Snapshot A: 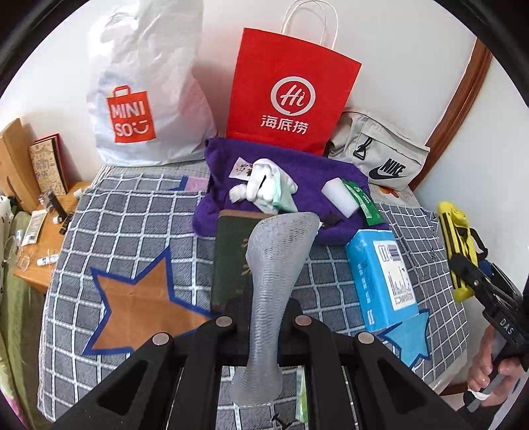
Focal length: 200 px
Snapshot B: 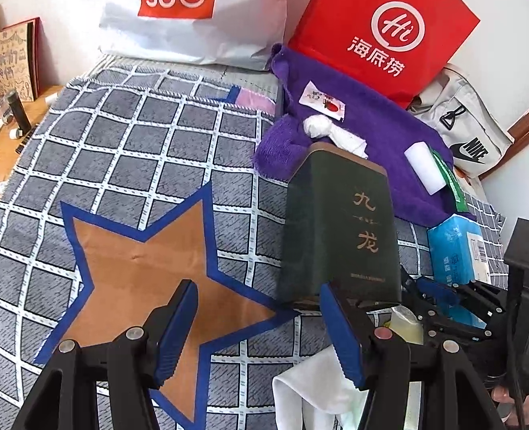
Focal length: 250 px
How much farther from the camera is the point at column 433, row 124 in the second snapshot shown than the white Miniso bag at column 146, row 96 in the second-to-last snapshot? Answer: 6.6 inches
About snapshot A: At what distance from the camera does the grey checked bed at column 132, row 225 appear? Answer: 10.7 inches
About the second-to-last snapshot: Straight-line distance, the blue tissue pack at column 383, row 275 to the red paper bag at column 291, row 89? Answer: 13.8 inches
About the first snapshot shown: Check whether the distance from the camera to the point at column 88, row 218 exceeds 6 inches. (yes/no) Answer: yes
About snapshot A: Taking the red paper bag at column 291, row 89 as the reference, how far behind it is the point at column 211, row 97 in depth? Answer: 3.3 inches
